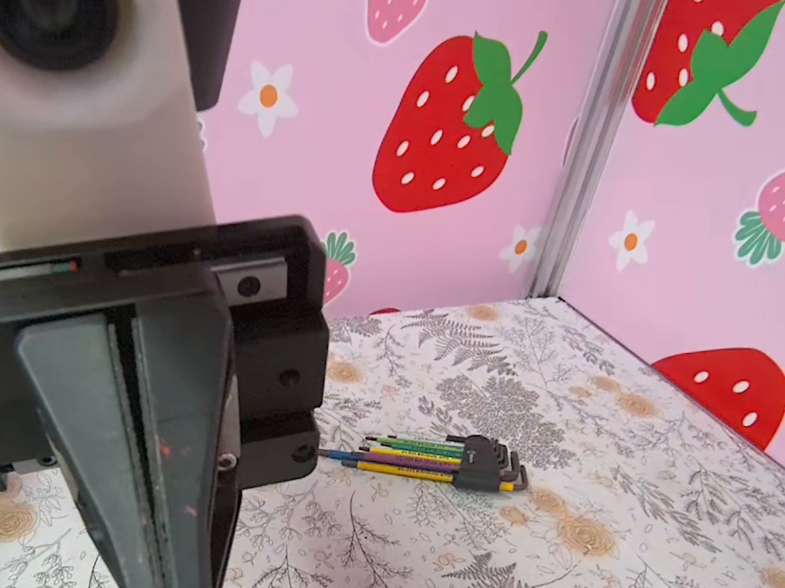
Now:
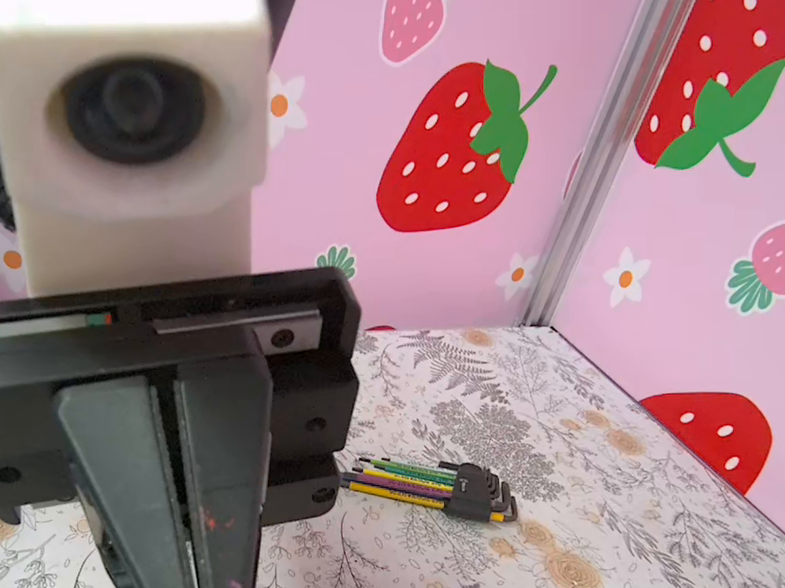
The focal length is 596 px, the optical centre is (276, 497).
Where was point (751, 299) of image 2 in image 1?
[759, 250]
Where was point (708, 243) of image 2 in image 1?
[713, 197]
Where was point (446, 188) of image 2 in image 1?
[442, 165]
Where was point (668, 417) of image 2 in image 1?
[681, 378]
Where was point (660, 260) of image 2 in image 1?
[664, 220]
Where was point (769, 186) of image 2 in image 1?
[772, 133]
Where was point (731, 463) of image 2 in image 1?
[748, 419]
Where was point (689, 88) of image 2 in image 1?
[684, 41]
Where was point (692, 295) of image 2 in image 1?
[699, 251]
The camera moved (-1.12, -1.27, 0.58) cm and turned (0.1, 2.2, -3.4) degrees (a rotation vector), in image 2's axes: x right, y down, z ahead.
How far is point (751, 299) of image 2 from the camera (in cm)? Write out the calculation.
Same point in image 1: (759, 250)
Lens distortion: small, but non-square pixels can throw off triangulation
Estimated depth ≈ 59.2 cm
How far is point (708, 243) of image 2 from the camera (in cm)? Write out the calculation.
Same point in image 1: (713, 197)
Lens distortion: small, but non-square pixels can throw off triangulation
Estimated depth ≈ 62.5 cm
